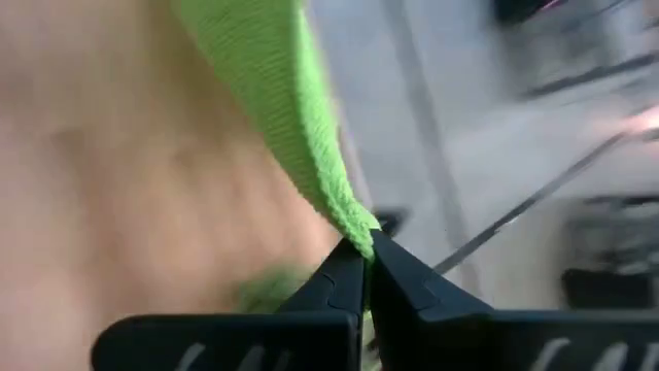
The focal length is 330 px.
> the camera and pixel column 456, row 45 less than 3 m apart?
yes
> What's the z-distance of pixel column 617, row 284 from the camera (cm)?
roughly 217.7 cm
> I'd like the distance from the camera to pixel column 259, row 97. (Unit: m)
roughly 0.112 m
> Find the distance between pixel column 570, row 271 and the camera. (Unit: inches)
roughly 91.8 in
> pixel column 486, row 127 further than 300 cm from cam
no
